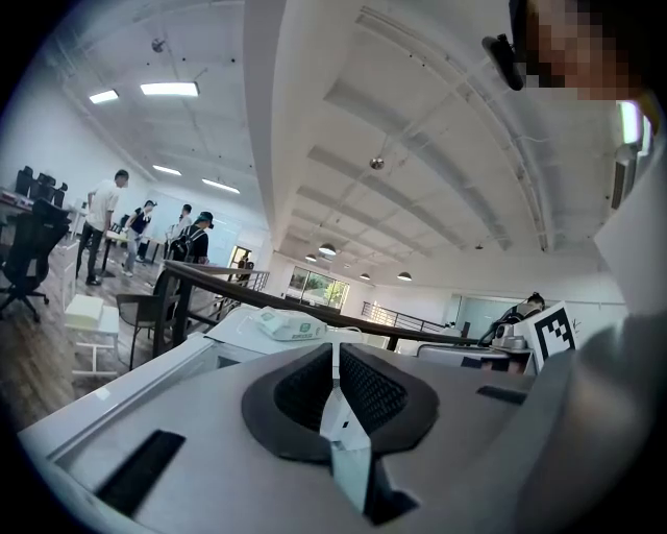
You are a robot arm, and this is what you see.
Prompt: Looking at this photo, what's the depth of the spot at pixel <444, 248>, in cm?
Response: 541.5 centimeters.

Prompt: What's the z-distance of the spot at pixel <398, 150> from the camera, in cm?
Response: 233.8 centimeters.

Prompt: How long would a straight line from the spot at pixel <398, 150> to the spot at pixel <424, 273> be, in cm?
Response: 502.7 centimeters.

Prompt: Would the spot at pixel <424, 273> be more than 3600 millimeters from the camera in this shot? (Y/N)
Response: Y.

